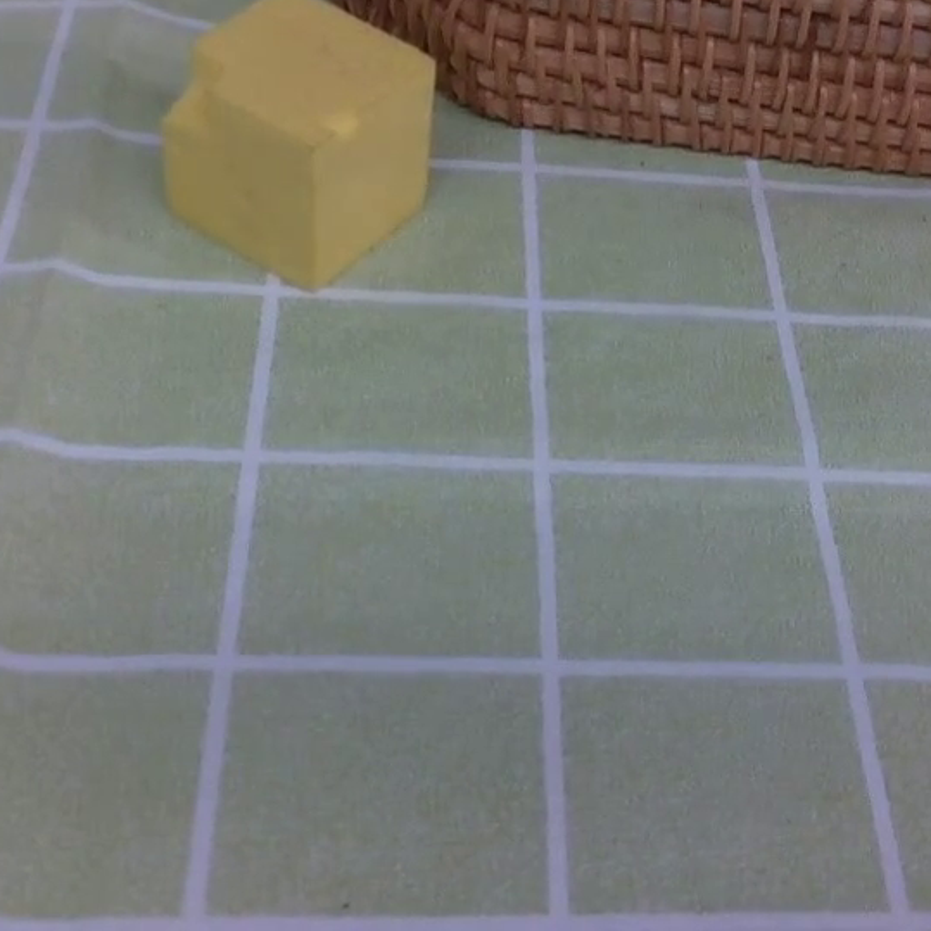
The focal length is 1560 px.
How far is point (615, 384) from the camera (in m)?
0.280
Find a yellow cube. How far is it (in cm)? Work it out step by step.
Location: (292, 130)
Opposite edges: (243, 256), (361, 21)
Apparent size = sqrt((361 - 243)**2 + (256 - 21)**2) = 263 px
Actual size ~ 4.8 cm
Depth = focal length * actual size / apparent size = 1560 * 4.8 / 263 = 28.5 cm
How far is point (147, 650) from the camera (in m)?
0.228
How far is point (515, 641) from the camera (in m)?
0.239
